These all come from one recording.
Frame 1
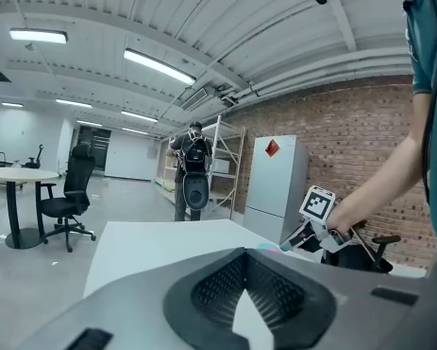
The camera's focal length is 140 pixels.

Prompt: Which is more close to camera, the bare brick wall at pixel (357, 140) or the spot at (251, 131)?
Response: The bare brick wall at pixel (357, 140).

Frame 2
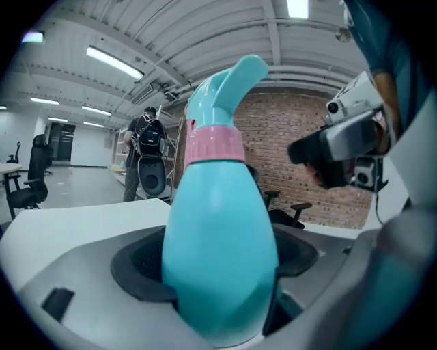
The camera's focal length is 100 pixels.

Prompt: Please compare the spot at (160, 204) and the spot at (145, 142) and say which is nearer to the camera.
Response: The spot at (160, 204).

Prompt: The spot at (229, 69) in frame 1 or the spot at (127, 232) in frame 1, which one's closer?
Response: The spot at (127, 232) in frame 1.

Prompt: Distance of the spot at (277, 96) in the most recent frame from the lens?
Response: 134.8 cm.

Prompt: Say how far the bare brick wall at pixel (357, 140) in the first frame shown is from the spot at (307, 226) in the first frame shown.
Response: 170.4 cm.

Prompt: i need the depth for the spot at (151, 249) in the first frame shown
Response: 41.1 cm.

